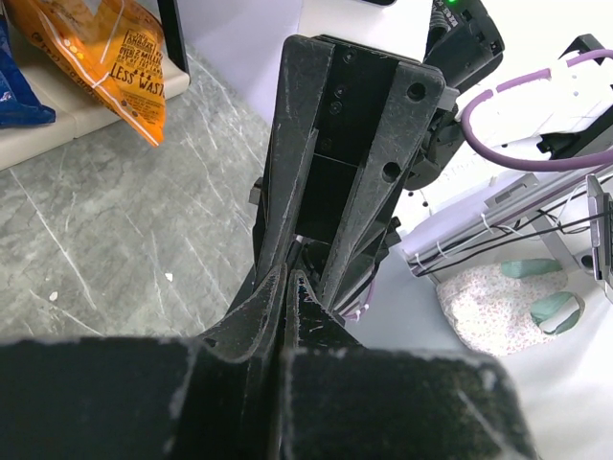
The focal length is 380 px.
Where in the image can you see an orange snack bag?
(101,53)

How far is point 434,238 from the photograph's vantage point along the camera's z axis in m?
0.825

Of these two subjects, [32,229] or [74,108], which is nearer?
[32,229]

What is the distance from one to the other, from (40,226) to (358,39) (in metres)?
0.306

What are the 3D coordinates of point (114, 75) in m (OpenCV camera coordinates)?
(-0.200, -0.165, 0.389)

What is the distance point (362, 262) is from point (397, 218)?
0.892 ft

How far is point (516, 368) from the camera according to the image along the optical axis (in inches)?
34.03

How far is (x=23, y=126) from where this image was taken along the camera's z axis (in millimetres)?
319

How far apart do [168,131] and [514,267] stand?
70.7 cm

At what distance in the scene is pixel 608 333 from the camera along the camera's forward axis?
0.835 meters

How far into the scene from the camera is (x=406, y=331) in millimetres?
675

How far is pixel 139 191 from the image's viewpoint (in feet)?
1.360

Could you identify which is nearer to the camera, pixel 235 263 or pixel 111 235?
pixel 111 235

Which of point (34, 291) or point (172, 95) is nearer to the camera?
point (34, 291)

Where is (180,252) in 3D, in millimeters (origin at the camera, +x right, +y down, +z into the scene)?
(-136, 22, 410)

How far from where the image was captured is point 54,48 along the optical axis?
0.319m

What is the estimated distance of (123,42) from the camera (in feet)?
1.347

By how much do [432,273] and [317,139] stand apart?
29.88 inches
